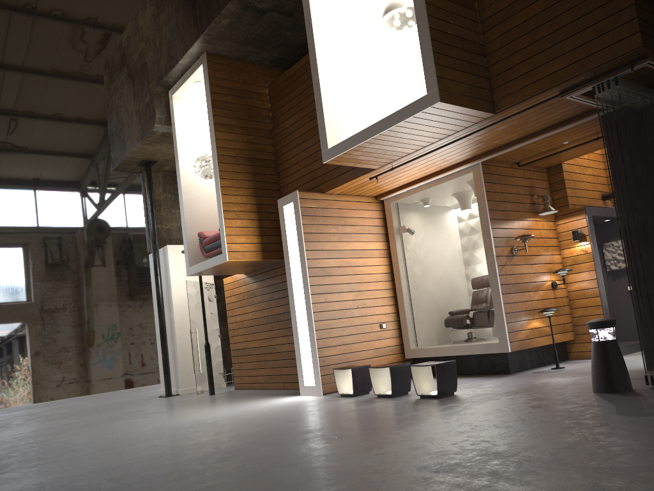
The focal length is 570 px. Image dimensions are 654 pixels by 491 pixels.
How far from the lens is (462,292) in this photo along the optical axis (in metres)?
10.2

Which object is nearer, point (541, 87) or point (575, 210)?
point (541, 87)

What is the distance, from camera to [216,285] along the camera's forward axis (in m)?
13.6

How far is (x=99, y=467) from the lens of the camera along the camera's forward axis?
478 cm

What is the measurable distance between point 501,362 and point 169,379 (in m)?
7.03

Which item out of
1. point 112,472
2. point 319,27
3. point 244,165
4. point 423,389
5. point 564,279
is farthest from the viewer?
point 244,165

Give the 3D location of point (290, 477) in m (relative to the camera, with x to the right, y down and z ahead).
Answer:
(-0.23, 1.30, 3.62)

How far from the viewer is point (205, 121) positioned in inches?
427

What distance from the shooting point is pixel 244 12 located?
8.42m

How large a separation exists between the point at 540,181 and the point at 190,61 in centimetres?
613

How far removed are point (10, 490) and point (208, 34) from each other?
23.3 ft

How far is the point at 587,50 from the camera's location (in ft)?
17.9

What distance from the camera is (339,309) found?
8708 mm

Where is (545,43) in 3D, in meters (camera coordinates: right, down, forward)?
(2.25, -2.36, 5.81)

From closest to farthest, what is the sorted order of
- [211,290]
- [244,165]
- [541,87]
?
[541,87], [244,165], [211,290]

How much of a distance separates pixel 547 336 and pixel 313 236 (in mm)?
3768

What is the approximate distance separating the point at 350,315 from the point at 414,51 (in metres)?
4.05

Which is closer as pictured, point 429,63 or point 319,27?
point 429,63

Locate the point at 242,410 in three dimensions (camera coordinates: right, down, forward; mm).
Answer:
(-1153, 1855, 7705)

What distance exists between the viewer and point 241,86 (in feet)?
31.8

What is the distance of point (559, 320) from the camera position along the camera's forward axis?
860 centimetres

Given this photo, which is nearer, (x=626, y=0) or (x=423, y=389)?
(x=626, y=0)

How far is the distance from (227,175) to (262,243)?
1.26m
